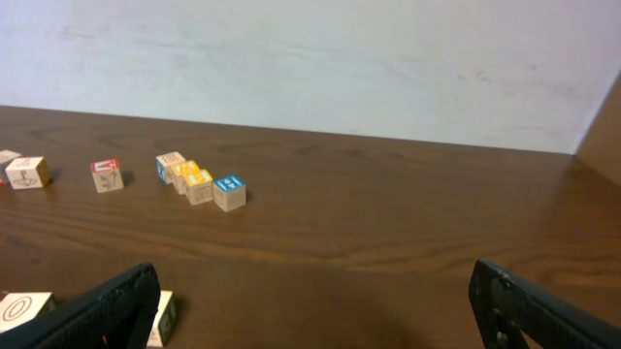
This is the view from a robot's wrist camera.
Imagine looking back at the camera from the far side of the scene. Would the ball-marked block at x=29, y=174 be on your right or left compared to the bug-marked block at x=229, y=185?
right
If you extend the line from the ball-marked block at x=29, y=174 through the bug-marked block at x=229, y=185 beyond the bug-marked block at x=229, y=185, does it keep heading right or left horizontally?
right
